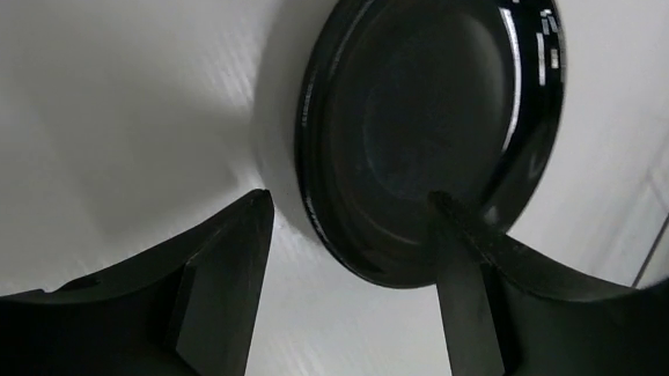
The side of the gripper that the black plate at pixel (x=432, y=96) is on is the right.
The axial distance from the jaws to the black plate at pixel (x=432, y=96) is 0.055 m.
